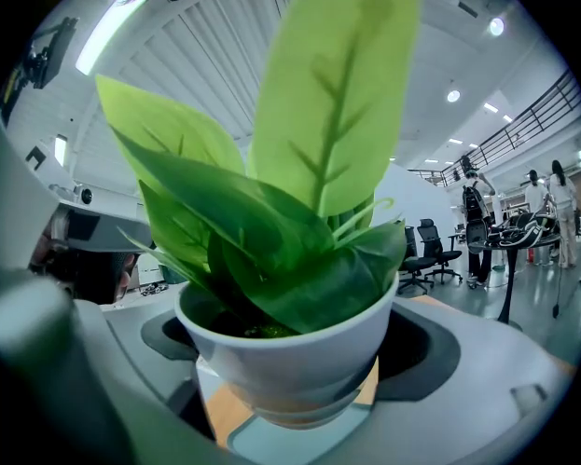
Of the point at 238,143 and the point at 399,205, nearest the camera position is the point at 238,143.
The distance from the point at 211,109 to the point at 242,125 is 0.52 meters.
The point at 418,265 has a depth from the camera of 1.57 meters.
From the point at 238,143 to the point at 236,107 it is 0.61 meters.
